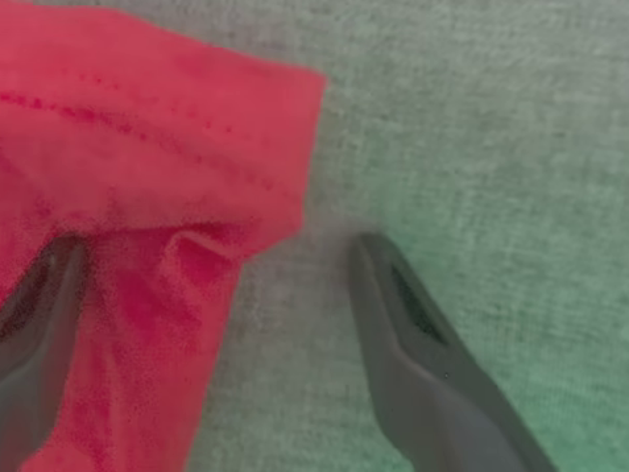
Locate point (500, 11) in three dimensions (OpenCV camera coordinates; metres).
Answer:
(0.028, -0.033, 0.099)

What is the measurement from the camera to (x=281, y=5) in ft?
0.325

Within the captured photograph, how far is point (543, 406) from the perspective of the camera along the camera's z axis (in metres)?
0.109

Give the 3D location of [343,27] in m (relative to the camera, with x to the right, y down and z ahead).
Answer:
(0.005, -0.032, 0.100)

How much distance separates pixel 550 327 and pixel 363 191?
0.034 m

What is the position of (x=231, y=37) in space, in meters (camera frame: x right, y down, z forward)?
(-0.013, -0.031, 0.100)

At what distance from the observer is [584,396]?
0.356 ft

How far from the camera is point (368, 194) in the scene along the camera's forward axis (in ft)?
0.342

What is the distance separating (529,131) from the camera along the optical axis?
102 millimetres

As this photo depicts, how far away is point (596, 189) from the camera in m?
0.103

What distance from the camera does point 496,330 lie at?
0.107m

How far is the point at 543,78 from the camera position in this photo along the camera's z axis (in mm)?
101

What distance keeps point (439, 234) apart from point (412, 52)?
2.8 cm

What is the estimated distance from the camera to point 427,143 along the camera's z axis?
103mm
